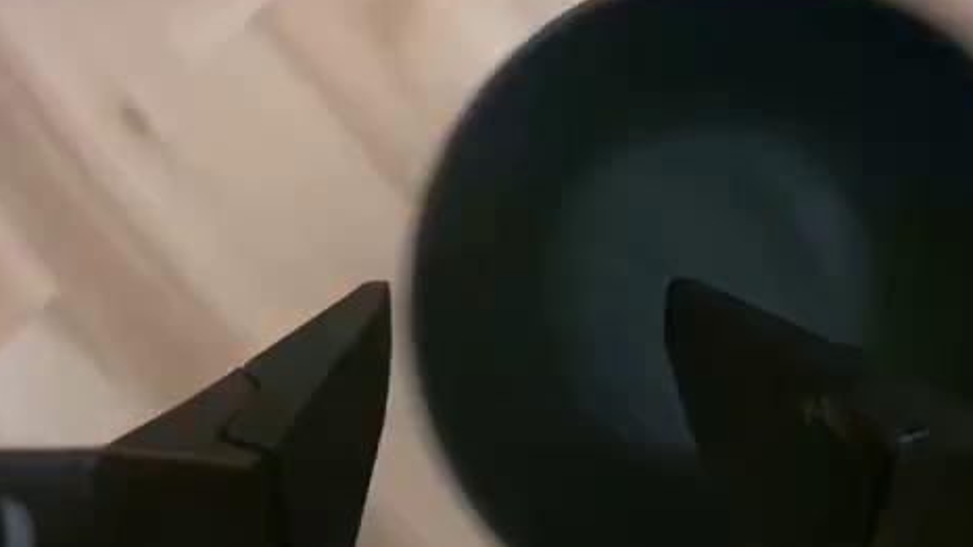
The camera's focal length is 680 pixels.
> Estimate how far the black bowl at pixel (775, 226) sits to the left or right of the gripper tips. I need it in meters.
Maybe 0.087 meters right.
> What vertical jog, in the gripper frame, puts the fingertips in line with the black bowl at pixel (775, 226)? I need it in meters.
The gripper should go 0.030 meters down.
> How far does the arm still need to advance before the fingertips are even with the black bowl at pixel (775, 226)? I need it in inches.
Estimated 3.9 inches.
